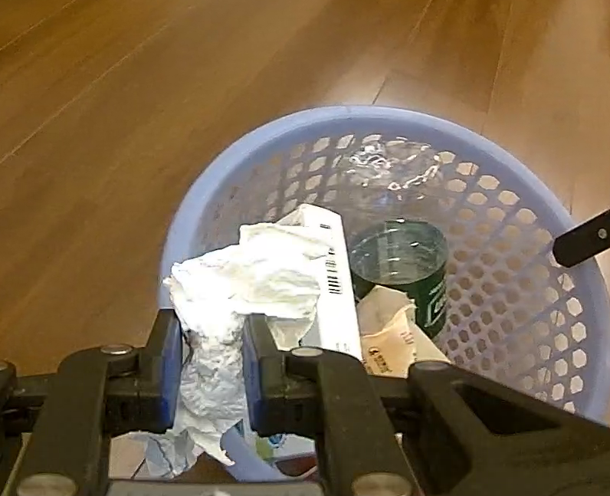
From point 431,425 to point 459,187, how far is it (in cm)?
27.2

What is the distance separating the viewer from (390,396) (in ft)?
0.309

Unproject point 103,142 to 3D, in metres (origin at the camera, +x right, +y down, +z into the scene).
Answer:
(-0.204, -0.107, 0.549)

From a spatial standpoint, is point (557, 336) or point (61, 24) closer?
point (557, 336)

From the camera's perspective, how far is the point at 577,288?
29.8 centimetres

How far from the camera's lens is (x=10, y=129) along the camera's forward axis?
53.0 cm

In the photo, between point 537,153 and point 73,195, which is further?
point 537,153

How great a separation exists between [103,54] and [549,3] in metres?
0.873

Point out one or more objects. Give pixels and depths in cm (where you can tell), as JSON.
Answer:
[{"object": "crumpled tissue", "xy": [247, 290], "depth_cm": 13.9}, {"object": "blue basket", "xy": [591, 313], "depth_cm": 28.6}, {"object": "white carton", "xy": [335, 282]}, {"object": "snack wrapper", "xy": [388, 336]}]

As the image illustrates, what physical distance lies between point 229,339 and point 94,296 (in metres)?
0.357

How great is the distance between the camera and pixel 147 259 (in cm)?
48.5

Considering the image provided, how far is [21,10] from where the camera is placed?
0.649 m

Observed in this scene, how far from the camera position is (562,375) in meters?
0.295

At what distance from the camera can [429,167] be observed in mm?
340

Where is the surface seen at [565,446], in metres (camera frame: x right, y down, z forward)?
(0.037, 0.028, 0.071)

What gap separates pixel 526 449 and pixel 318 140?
0.279 meters

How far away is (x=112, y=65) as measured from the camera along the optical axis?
617 mm

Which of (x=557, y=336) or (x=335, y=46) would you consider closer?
(x=557, y=336)
